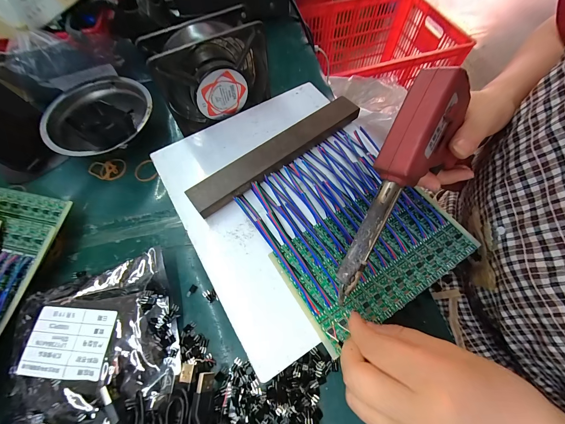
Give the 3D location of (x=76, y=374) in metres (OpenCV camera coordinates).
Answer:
(-0.158, 0.124, 0.191)

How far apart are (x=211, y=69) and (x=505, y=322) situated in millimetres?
347

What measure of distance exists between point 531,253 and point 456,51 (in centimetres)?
114.0

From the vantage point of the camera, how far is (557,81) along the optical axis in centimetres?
18.6

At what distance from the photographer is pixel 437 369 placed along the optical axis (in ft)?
0.432

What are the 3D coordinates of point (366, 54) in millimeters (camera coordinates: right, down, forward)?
(491, -920, 1455)

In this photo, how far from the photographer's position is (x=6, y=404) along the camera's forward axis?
0.192 metres

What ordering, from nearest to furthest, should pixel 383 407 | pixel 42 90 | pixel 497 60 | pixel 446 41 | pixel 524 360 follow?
pixel 383 407
pixel 524 360
pixel 42 90
pixel 446 41
pixel 497 60

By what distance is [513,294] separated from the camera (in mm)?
187

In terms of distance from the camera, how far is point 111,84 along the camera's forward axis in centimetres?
33.0

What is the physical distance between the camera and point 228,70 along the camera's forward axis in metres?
0.260

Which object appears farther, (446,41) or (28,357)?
(446,41)

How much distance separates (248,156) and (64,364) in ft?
0.754

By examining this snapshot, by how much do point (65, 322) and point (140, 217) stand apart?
0.118 metres

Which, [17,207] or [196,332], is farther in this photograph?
[17,207]

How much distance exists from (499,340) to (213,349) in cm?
28.3

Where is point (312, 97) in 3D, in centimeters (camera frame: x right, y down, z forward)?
(3.8, -14.7, 31.9)

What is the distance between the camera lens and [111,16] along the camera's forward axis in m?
0.344

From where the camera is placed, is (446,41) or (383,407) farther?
(446,41)

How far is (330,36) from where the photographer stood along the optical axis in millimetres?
1299

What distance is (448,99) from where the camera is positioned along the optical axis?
0.165 m

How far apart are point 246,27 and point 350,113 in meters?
0.136

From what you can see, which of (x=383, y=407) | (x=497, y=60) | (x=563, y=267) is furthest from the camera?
(x=497, y=60)
